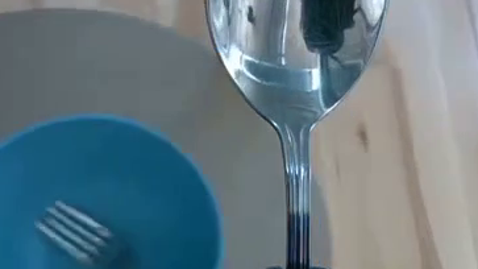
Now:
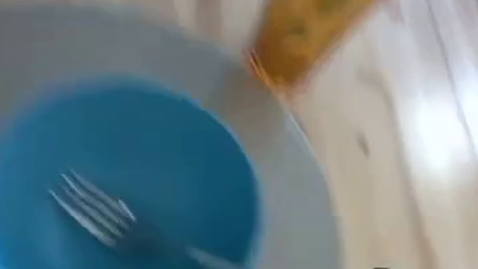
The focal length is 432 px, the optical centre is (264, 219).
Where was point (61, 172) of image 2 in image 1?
[41, 205]
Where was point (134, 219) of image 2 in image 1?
[112, 237]
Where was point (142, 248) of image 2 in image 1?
out of view
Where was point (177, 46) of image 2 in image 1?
[158, 48]
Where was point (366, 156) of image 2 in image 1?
[366, 148]
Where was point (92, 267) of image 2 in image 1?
out of view
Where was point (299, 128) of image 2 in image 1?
hidden
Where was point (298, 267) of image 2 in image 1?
out of view
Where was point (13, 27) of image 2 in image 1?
out of view
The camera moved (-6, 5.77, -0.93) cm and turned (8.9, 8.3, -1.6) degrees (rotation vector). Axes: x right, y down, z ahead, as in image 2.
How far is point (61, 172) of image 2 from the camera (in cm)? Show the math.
In image 1: (41, 205)
Lens distortion: small
Corrected for the turn = (41, 205) rotated by (-8.9, -8.3, 1.6) degrees = (-48, 267)
Shift in x = -48 - 61 = -109 px
Pixels from centre = -48 - 264 = -312 px
Depth = (focal length * move right - pixels from centre * move ahead) / shift = (432 * (-6) - (-312) * (-0.93)) / (-109) = (-2592 - 290.16) / (-109) = -2882.16 / (-109) = 26.4 cm
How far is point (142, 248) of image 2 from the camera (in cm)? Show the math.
In image 1: out of view, so can't triangulate
Estimated depth ~ 27.8 cm
